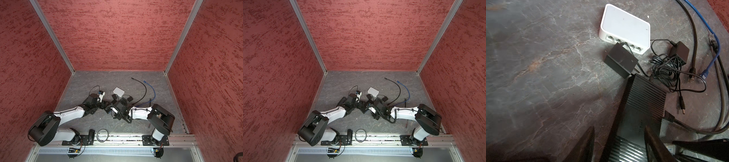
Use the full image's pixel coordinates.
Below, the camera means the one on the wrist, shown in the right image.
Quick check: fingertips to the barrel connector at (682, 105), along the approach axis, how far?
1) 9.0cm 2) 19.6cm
1
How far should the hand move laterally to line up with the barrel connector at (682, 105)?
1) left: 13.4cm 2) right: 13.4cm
2
